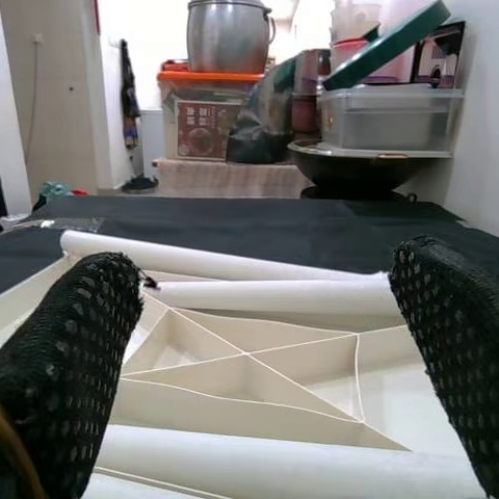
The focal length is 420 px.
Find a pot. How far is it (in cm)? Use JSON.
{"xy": [229, 38], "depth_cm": 131.7}
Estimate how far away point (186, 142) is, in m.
1.403
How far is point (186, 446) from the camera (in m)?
0.212
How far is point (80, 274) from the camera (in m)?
0.082
